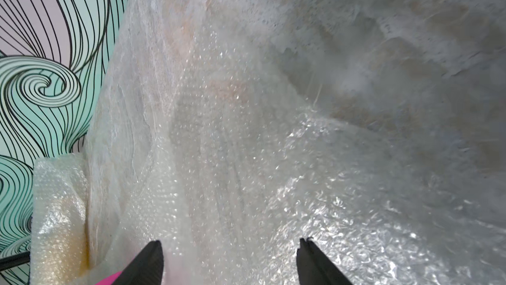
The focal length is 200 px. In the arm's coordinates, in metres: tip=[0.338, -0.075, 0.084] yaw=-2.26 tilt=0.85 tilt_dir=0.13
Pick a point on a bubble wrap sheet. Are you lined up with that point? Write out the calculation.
Bubble wrap sheet: pixel (227, 170)
Spot straight below the gripper: (292, 214)
Error right in the picture ≈ -0.065 m
Error up in the picture ≈ 0.028 m
Picture right, in the arm's axes = (cos(yaw), sin(yaw)) = (cos(-2.26), sin(-2.26)) = (-0.636, -0.772)
Picture up, in the arm's axes = (-sin(yaw), cos(yaw)) = (0.772, -0.636)
Move = error right · picture right + error up · picture up = -0.065 · (-0.636, -0.772) + 0.028 · (0.772, -0.636) = (0.063, 0.032) m
Target = tip + move = (0.338, -0.075) + (0.063, 0.032) = (0.401, -0.043) m
Length of the move = √(0.063² + 0.032²) = 0.071 m
Lined up (within 0.02 m)? 0.071 ≥ 0.02, so no
